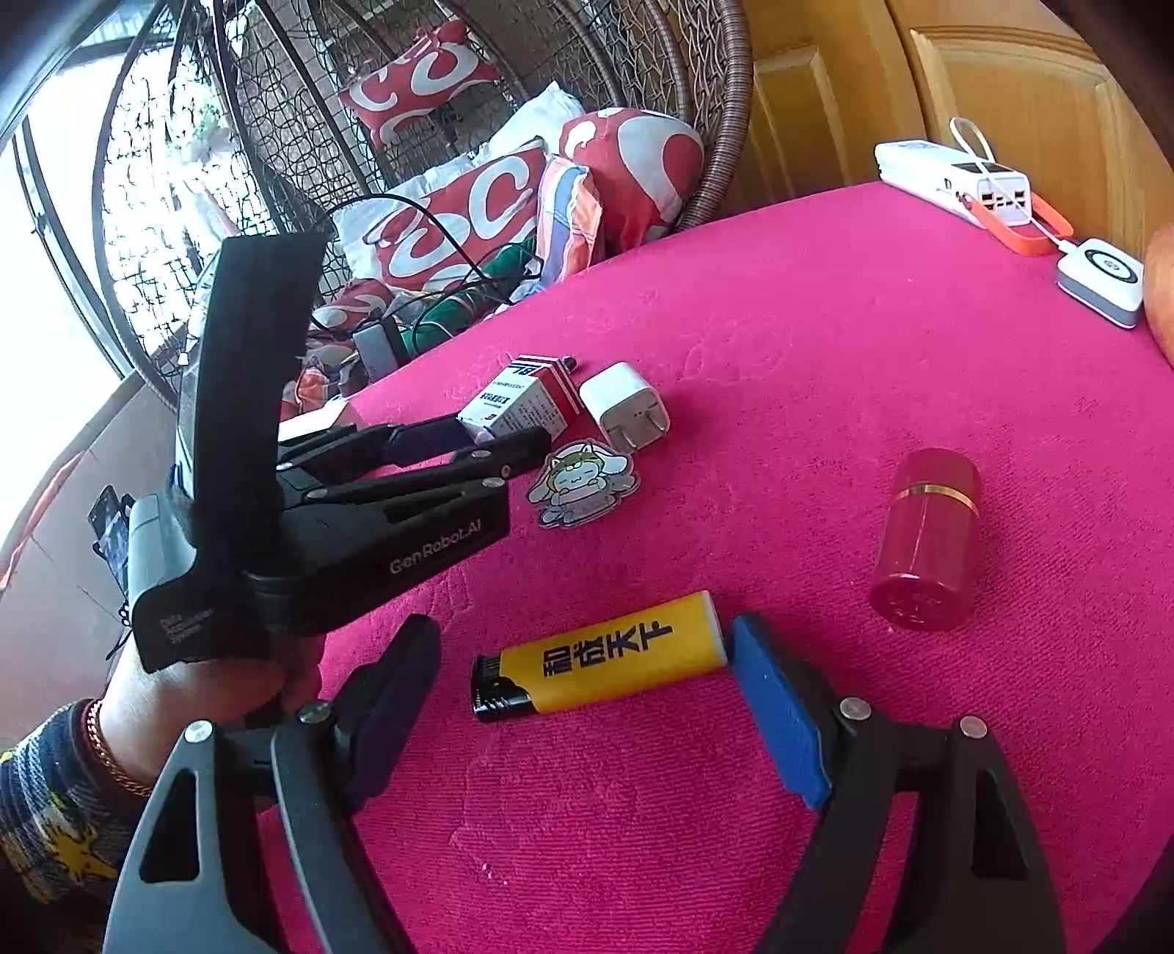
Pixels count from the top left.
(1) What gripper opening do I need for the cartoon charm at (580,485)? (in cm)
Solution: ~3.9 cm
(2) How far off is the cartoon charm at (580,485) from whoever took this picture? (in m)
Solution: ~0.165 m
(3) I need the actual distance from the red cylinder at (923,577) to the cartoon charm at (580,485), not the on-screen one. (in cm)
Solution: ~11.8 cm
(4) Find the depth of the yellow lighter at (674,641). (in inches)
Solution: ~4.5 in
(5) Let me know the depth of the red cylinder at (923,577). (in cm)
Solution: ~7.8 cm
